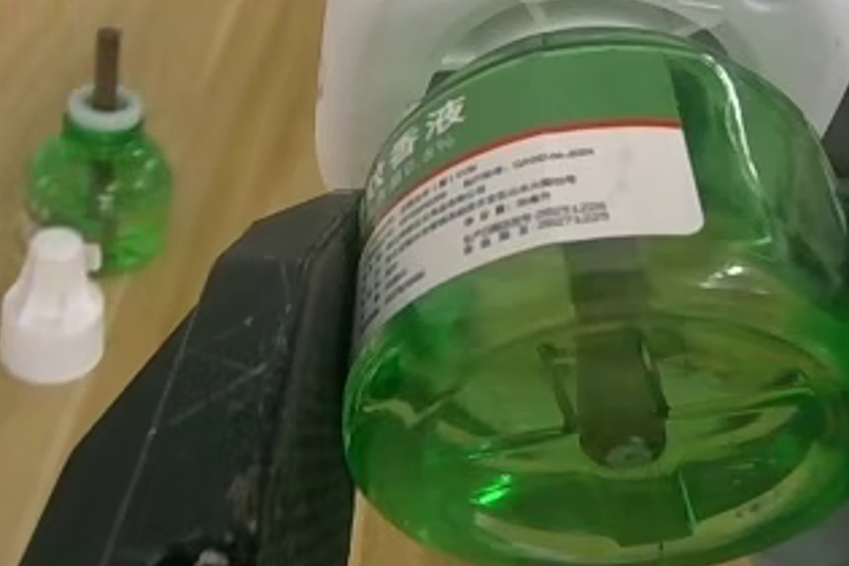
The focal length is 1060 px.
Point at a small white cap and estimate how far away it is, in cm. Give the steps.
Pixel: (55, 308)
Endpoints: (52, 230), (52, 381)
Size in pixels = 381 − 230 = 151 px
Physical size ≈ 4.1 cm
Distance = focal length × physical size ÷ size in pixels = 1060 × 4.1 ÷ 151 = 28.8 cm
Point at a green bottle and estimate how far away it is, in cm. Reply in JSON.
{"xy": [702, 402], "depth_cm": 7.4}
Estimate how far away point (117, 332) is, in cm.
29.8
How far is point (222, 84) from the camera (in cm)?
42.5
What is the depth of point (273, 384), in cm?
6.5
